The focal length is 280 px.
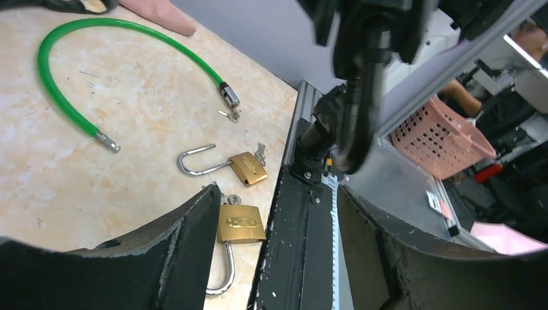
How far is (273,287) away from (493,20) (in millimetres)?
507

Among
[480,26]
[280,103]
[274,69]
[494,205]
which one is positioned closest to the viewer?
[480,26]

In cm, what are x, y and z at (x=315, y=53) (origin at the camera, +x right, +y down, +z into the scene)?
(10.2, -28.3, 77.9)

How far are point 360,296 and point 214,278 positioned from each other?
0.859 ft

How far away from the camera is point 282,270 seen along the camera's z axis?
0.379 meters

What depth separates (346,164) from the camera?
0.327 ft

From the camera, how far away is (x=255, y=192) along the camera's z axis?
445mm

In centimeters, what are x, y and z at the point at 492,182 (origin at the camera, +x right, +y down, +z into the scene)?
(251.2, 32.2, 324.7)

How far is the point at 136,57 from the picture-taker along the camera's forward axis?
19.10 inches

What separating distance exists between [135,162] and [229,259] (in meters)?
0.173

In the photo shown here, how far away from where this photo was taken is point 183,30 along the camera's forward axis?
0.612 metres

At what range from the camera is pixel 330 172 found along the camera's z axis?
1.969ft

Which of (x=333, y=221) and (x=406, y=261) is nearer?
(x=406, y=261)

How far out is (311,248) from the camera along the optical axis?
43.0 cm

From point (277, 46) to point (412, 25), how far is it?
724mm

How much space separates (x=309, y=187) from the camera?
523 millimetres

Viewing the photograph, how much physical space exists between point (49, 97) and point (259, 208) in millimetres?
312

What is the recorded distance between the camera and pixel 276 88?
70.7 centimetres

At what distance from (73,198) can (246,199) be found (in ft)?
0.708

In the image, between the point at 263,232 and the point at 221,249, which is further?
the point at 263,232

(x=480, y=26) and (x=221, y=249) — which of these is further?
(x=480, y=26)

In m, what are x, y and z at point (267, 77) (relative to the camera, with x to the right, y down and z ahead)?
(-0.029, -0.198, 0.718)

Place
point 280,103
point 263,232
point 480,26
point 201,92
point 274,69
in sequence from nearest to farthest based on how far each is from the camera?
point 263,232 < point 480,26 < point 201,92 < point 280,103 < point 274,69
